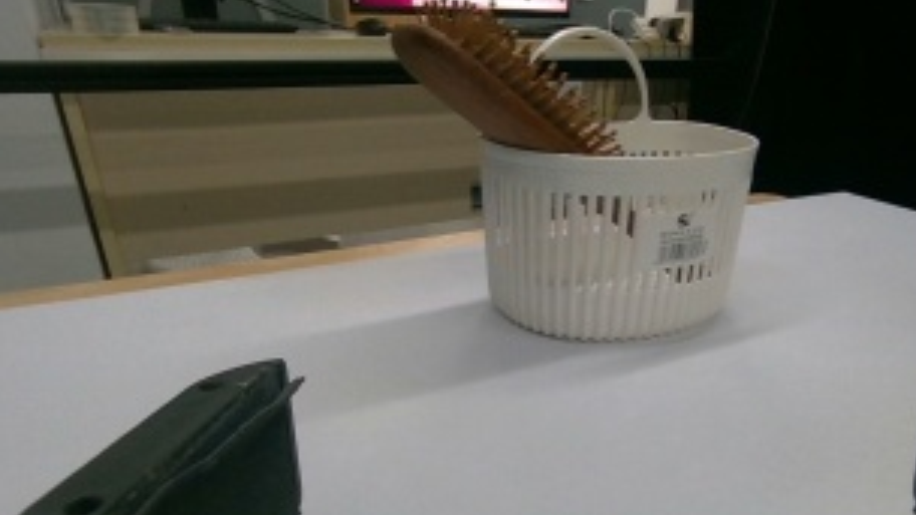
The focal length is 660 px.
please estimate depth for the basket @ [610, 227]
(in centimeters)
32.5 centimeters
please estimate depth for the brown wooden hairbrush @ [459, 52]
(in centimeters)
27.7 centimeters
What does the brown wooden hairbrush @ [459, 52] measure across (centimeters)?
3.9 centimeters
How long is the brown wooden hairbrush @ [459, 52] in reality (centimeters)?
9.3 centimeters
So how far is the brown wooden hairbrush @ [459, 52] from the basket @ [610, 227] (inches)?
4.2 inches
